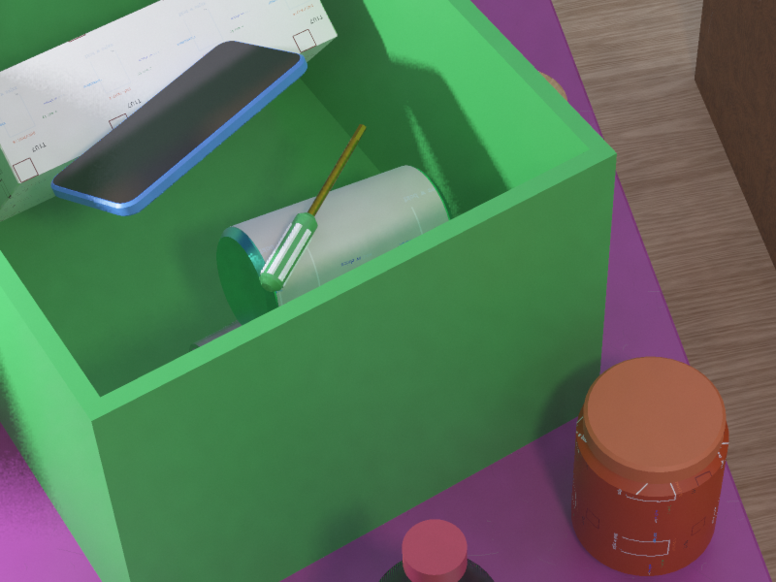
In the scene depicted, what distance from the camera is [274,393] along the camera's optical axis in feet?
3.475

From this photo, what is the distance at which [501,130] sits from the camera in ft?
3.847

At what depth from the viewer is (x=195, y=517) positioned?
1096mm

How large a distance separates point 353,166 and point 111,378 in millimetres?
219

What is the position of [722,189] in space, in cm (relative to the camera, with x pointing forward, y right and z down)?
(230.8, 36.1, -10.9)

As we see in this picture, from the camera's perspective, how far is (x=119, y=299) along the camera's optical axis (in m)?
1.314

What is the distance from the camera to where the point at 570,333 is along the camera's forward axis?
1.181 metres

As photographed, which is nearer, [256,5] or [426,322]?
[426,322]

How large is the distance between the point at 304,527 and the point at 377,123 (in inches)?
11.54

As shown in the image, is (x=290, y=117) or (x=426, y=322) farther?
(x=290, y=117)

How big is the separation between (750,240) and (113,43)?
3.882 ft

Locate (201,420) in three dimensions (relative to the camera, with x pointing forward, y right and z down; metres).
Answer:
(1.040, -0.091, 0.063)

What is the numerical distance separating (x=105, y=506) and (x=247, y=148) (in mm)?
383

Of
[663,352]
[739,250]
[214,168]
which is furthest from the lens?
[739,250]

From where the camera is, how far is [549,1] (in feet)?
4.819

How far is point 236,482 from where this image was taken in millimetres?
1095

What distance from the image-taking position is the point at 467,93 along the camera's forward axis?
1.192m
